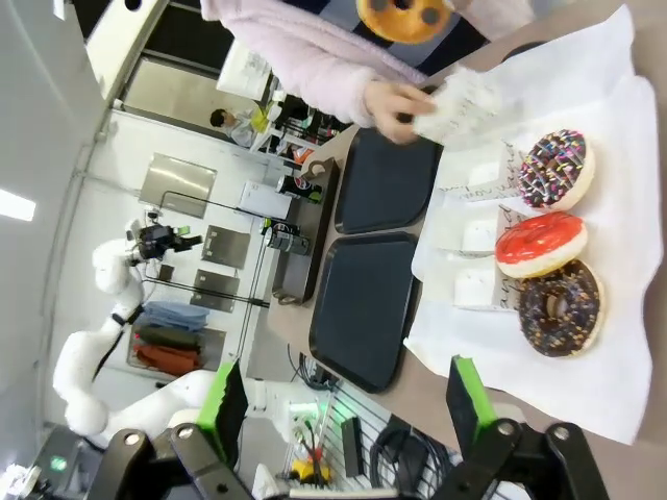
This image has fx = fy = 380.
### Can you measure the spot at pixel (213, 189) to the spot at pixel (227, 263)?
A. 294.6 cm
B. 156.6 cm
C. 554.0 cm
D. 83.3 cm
D.

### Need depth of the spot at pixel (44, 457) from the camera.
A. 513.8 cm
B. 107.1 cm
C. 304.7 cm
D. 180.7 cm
C.

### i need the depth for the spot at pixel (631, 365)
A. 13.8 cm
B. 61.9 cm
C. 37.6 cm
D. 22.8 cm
D.

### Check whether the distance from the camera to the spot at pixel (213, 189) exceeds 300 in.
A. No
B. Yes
A.

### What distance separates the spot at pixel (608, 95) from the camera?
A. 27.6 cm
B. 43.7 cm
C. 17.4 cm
A.

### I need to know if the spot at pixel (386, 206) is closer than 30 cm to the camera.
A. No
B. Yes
A.

